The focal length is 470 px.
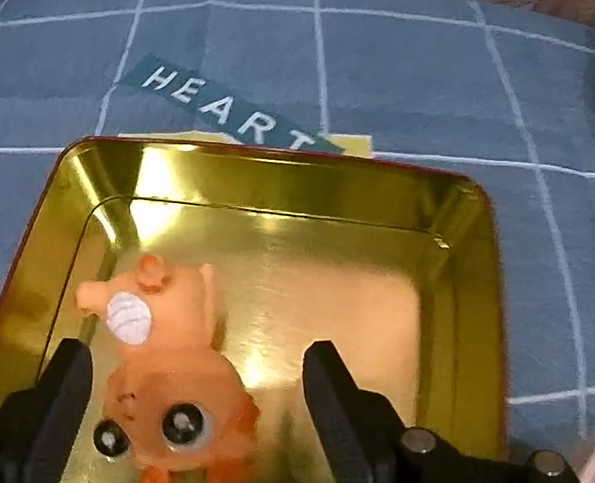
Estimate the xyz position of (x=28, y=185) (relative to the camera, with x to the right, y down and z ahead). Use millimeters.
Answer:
(-141, -29, 215)

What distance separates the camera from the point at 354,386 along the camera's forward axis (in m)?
0.099

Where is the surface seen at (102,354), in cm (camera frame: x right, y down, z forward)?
(-7.9, 4.8, 17.8)

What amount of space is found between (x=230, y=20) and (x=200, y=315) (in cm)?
21.1

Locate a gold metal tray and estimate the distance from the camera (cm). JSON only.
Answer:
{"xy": [469, 275], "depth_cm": 17.7}

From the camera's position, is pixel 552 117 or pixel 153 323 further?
pixel 552 117

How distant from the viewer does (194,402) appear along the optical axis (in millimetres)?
133

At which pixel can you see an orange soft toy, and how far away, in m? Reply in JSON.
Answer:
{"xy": [174, 376], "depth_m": 0.137}

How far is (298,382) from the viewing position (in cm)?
18.2

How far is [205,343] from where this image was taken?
0.502 feet

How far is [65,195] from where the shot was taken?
172 millimetres

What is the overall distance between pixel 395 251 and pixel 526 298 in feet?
0.234

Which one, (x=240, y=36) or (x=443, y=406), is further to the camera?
(x=240, y=36)

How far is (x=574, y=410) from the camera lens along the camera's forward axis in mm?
182

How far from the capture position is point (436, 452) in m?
0.079

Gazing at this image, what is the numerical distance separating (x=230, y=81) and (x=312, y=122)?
55 millimetres

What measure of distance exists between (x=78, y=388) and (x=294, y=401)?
0.328 ft

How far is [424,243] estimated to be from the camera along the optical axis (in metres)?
0.211

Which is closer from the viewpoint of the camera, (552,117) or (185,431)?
(185,431)
